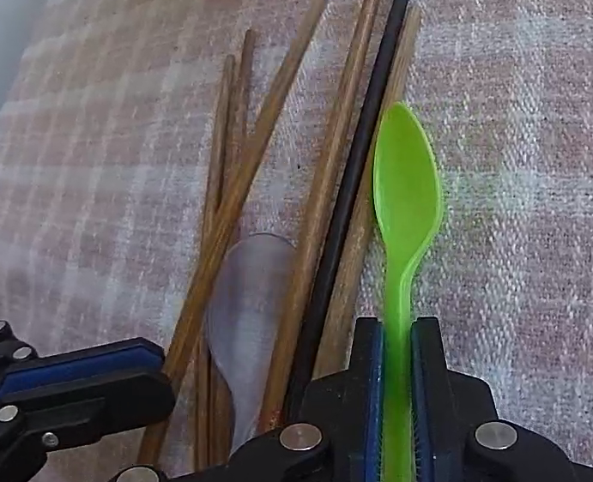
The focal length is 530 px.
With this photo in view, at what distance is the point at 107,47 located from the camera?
0.906 ft

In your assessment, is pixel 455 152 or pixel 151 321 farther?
pixel 151 321

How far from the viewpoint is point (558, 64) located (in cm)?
12.4

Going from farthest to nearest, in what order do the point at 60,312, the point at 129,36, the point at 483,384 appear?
the point at 129,36, the point at 60,312, the point at 483,384

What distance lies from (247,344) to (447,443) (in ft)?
0.314

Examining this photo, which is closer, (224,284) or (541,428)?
(541,428)

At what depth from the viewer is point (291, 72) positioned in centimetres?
18.1

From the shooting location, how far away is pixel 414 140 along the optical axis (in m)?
0.132

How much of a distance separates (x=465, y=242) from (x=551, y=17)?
70mm

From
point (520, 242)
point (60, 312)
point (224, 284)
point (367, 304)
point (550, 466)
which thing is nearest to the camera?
point (550, 466)

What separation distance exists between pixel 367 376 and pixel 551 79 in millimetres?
92

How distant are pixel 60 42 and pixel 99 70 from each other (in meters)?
0.087

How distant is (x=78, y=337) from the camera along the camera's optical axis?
0.736 feet

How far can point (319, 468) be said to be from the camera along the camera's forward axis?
7.7 cm

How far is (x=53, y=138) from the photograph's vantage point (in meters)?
0.287

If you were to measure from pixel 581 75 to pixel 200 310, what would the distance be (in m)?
0.138

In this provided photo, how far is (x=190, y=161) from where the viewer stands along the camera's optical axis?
8.01 inches

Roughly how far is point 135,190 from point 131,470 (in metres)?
0.162

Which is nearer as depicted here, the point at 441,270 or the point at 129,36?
the point at 441,270

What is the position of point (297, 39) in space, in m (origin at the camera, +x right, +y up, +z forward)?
(-0.001, 0.073, 0.184)

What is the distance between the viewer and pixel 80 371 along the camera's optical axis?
0.467ft

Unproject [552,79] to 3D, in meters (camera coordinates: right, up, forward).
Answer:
(0.067, 0.043, 0.124)

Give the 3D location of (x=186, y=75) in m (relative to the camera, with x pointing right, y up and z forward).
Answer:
(-0.050, 0.071, 0.220)
